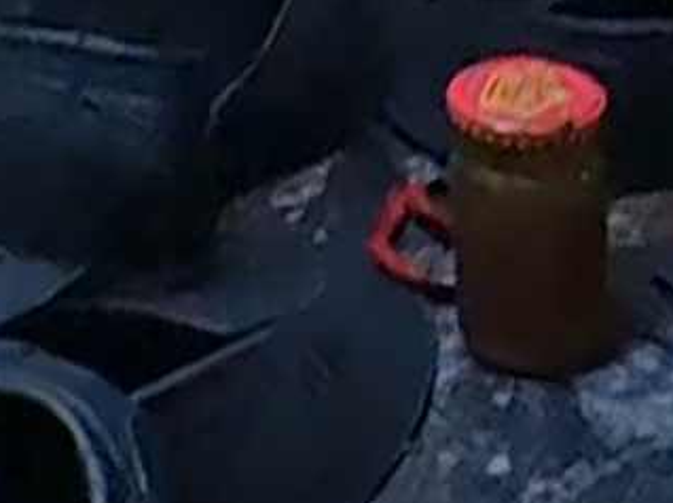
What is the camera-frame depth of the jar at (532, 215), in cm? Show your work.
Opposite edges: (524, 54), (540, 377)
True size parallel to the image plane ≈ 12.5 cm
Apparent size = √((540 - 524)² + (377 - 54)²) = 323 px
Focal length ≈ 1630 px
Depth = focal length · true size / apparent size = 1630 · 12.5 / 323 = 63.1 cm
